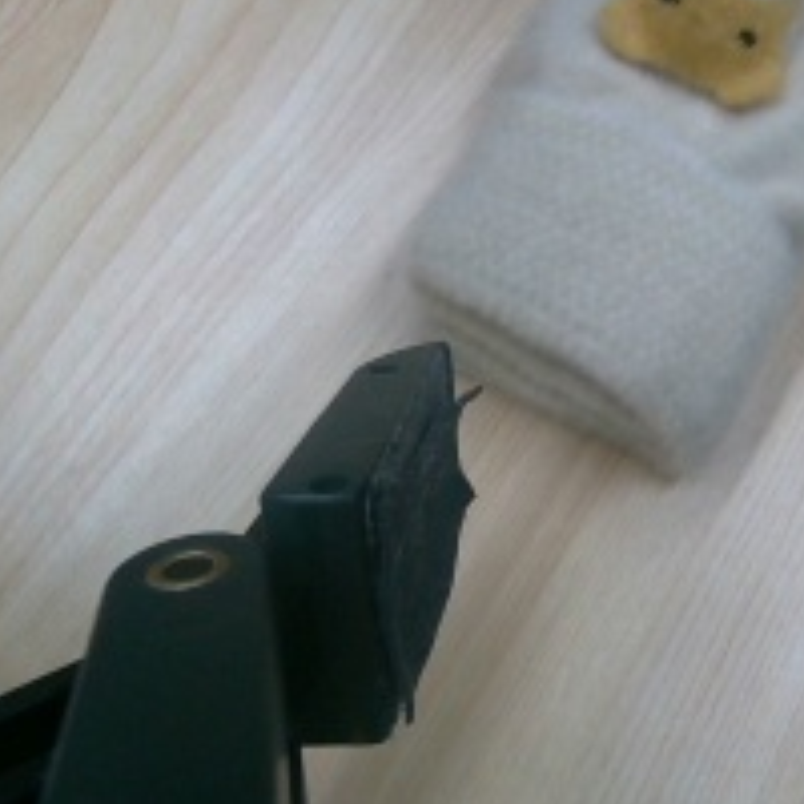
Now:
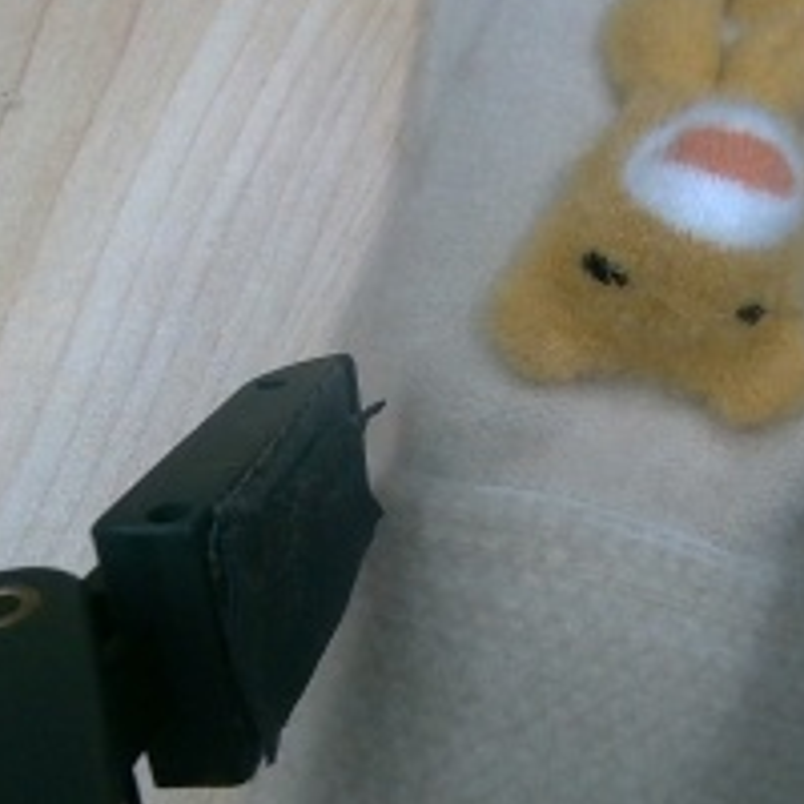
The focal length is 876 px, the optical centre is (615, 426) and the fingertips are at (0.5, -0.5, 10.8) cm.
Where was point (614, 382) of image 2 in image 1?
[663, 72]
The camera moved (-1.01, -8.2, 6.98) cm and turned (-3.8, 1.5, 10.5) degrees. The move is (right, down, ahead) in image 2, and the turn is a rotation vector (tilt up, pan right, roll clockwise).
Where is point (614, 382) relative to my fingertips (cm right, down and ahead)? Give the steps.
Same point in image 1: (663, 72)
Lens distortion: small
With the camera's turn undone = (663, 72) rotated by (3.8, -1.5, -10.5) degrees = (569, 2)
Shift in y = 2 − 382 = -380 px
Pixels from centre = 2 − 426 = -424 px
Depth = (focal length × move down − pixels from centre × move ahead) ÷ shift = (876 × (-8.2) − (-424) × 6.98) ÷ (-380) = (-7183.2 − (-2959.52)) ÷ (-380) = -4223.68 ÷ (-380) = 11.1 cm
Right of the camera = (x − centre x) × depth ÷ focal length = (614 − 615) × 11.1 ÷ 876 = 0.0 cm
Down from the camera = (y − centre y) × depth ÷ focal length = (382 − 426) × 11.1 ÷ 876 = -0.6 cm
Offset = (right, down, depth) − fingertips = (0.0, -0.6, 11.1) − (0.5, -0.5, 10.8) = (-0.5, -0.1, 0.3) cm
Is that point where the fingertips would close? yes
